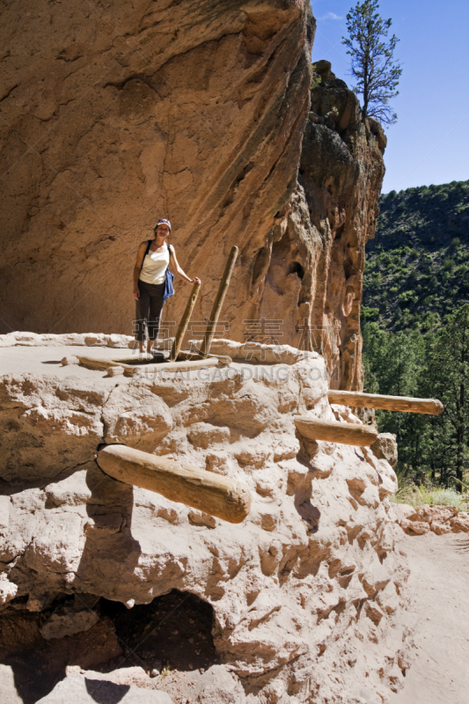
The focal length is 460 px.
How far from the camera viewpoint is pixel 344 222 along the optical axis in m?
12.4

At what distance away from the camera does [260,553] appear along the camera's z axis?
2357 mm

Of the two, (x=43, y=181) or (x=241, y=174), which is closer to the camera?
(x=43, y=181)

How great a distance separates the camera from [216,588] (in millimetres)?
2137

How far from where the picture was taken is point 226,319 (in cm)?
812

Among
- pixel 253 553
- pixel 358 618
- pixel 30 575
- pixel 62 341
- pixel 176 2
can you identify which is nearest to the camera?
pixel 30 575

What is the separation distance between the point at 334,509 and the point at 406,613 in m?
1.38

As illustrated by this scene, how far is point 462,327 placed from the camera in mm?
13992

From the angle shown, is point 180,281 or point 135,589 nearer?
point 135,589

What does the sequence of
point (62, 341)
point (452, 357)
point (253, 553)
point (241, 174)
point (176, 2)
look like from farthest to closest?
1. point (452, 357)
2. point (241, 174)
3. point (176, 2)
4. point (62, 341)
5. point (253, 553)

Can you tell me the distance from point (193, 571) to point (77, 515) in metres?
0.58

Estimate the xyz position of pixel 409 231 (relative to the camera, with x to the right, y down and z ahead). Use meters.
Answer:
(13.79, -9.46, 35.88)

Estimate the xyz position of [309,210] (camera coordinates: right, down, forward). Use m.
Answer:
(1.76, -3.33, 10.74)

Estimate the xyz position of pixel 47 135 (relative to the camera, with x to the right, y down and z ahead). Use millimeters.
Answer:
(-2006, -2333, 4898)

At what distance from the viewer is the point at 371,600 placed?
3.12 m

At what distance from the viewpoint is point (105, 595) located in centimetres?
191

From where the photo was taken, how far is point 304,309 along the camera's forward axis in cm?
1044

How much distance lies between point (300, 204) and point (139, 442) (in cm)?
913

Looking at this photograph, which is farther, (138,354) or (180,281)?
(180,281)

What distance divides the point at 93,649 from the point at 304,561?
120 centimetres

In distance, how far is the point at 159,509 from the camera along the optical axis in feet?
7.12

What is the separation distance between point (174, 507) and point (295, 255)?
861cm

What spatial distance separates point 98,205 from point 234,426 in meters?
3.81
